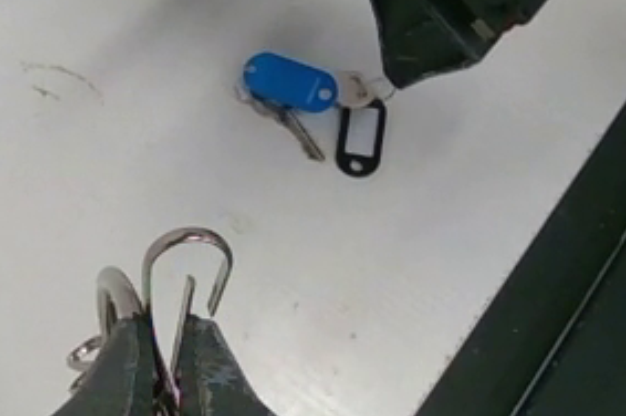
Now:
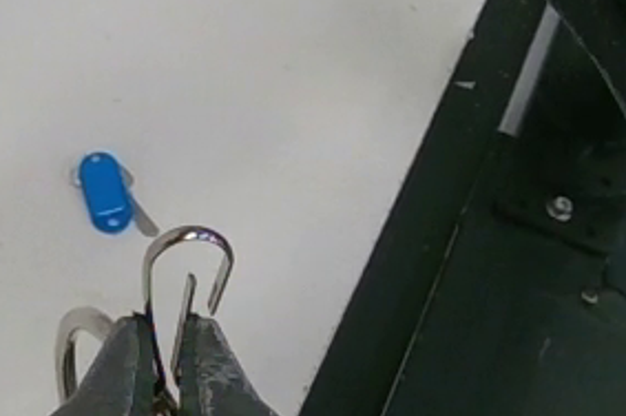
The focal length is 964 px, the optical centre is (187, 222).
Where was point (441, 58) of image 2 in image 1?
out of view
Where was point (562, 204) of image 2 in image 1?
out of view
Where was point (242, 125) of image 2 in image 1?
hidden
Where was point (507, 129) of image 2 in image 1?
out of view
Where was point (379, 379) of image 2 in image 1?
[529, 360]
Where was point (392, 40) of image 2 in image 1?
out of view
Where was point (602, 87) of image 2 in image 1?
out of view
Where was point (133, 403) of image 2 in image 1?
on the gripper
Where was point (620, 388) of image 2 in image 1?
out of view
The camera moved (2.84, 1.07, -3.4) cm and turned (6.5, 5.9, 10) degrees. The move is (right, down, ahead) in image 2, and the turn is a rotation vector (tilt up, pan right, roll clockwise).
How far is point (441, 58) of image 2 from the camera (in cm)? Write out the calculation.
Same point in image 1: out of view, so can't triangulate
Depth ≈ 59.7 cm
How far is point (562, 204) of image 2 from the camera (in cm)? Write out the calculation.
Same point in image 1: out of view, so can't triangulate
Depth ≈ 53.4 cm
